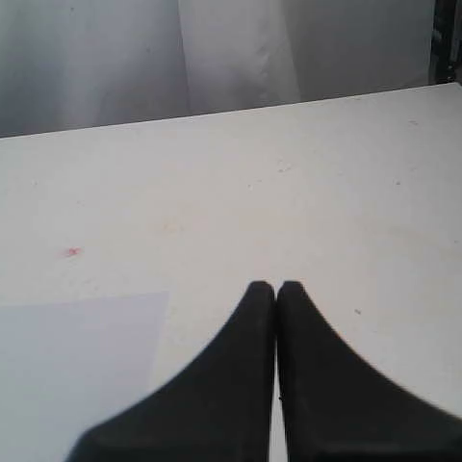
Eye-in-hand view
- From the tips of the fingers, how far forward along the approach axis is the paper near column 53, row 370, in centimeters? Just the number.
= 17.2
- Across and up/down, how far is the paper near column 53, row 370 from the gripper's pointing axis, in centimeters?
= left: 14.8 / down: 14.5
